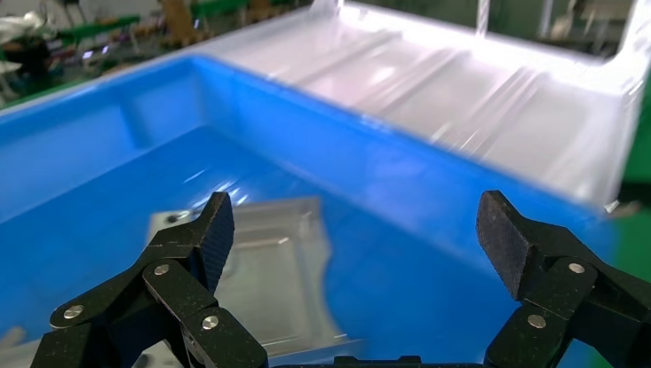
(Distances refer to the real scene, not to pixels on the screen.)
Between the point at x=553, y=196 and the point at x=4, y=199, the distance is 0.387 m.
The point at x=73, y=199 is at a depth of 0.326 m.
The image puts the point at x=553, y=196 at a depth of 0.207 m.
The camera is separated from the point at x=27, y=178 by 0.307 m.
